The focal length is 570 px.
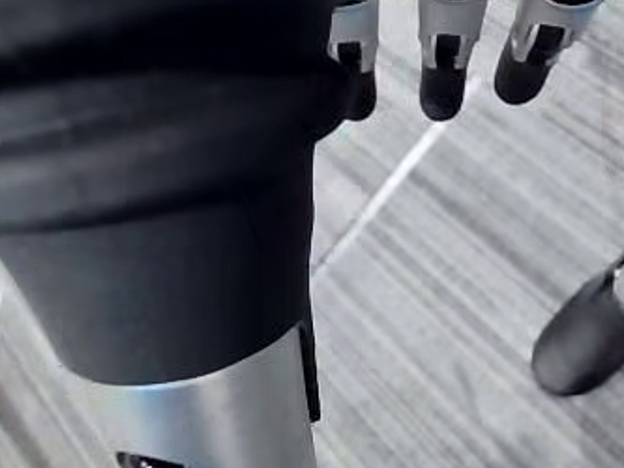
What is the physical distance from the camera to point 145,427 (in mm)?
65

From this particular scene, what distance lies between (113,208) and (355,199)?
57.6 cm

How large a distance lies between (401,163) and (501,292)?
0.17 m

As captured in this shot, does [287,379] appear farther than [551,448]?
No

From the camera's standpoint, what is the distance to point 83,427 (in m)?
0.75

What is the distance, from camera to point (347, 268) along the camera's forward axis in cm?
61.6

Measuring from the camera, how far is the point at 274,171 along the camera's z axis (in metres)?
0.06

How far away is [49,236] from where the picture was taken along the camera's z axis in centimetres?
5.8

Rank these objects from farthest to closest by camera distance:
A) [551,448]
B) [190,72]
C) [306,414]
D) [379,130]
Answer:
[379,130] > [551,448] > [306,414] > [190,72]

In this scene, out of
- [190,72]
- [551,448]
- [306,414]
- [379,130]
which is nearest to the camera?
[190,72]

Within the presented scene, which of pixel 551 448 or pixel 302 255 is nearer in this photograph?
pixel 302 255

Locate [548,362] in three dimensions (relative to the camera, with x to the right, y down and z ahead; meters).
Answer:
(0.208, 0.113, 0.490)

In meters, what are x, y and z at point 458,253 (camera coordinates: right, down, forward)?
(0.146, 0.020, 0.560)

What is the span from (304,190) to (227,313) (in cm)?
1.6

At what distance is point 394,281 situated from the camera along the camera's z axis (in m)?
0.59

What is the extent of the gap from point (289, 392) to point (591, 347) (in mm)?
467

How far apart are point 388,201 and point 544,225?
161mm

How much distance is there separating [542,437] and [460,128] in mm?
310

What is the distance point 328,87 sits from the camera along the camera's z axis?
0.207 ft

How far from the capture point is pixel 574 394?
0.48m

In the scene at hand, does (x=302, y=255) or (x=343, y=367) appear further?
(x=343, y=367)

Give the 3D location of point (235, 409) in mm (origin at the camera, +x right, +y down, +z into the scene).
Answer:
(-9, 20, 65)

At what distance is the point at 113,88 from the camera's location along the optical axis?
53 millimetres
